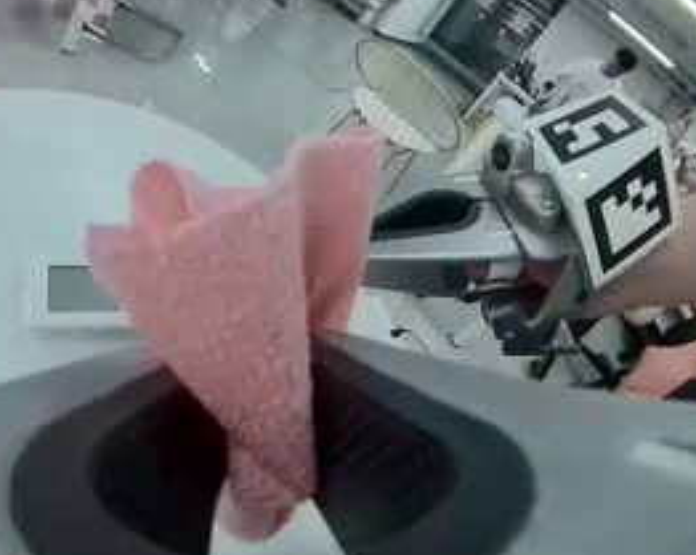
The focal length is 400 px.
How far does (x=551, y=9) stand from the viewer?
4112mm

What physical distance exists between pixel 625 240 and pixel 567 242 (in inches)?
1.28

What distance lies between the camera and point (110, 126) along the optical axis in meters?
0.326

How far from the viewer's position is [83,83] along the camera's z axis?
118.9 centimetres

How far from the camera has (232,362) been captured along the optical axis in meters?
0.076

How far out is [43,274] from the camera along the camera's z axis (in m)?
0.212

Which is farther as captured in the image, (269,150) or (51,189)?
(269,150)

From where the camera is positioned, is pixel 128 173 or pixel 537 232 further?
pixel 128 173

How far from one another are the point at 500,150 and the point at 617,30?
5932 mm

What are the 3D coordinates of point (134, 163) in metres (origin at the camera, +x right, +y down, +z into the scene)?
(-0.197, -0.098, 0.326)

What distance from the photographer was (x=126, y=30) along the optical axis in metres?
1.530

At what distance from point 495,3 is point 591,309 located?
212.12 inches

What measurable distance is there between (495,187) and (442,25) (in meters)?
5.197

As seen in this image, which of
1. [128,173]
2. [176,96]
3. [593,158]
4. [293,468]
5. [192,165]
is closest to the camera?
[293,468]

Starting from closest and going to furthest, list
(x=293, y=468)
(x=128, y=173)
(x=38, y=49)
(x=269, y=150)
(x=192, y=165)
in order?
(x=293, y=468) → (x=128, y=173) → (x=192, y=165) → (x=38, y=49) → (x=269, y=150)

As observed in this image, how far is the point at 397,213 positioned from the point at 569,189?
0.361 ft

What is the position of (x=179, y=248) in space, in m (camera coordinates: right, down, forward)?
(-0.027, -0.004, 0.062)

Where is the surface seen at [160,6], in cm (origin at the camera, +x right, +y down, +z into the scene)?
(-113.9, -164.1, 190.3)

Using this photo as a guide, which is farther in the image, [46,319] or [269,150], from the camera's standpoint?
[269,150]

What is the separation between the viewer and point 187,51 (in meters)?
1.814

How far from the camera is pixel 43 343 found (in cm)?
20.9

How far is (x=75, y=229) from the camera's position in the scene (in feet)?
0.844

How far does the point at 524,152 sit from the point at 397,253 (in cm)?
9.6
